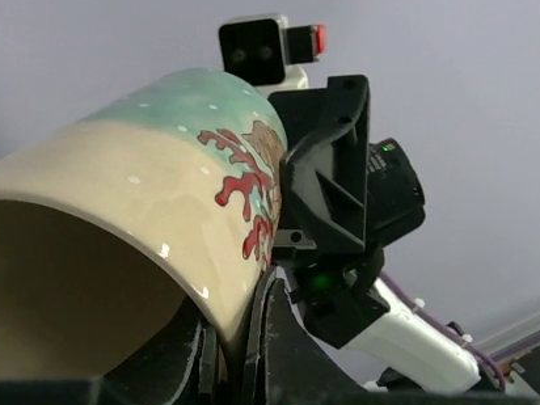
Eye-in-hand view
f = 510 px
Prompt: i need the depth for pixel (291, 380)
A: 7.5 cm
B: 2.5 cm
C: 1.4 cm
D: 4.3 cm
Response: A

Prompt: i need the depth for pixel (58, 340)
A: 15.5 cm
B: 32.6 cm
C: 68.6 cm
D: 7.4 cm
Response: A

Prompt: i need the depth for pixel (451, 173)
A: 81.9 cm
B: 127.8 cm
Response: A

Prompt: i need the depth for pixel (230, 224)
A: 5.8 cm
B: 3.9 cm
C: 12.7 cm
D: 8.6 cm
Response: C

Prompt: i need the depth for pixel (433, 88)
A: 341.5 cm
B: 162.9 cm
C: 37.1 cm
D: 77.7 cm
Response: D

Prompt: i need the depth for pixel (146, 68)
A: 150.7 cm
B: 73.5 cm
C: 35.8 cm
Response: B

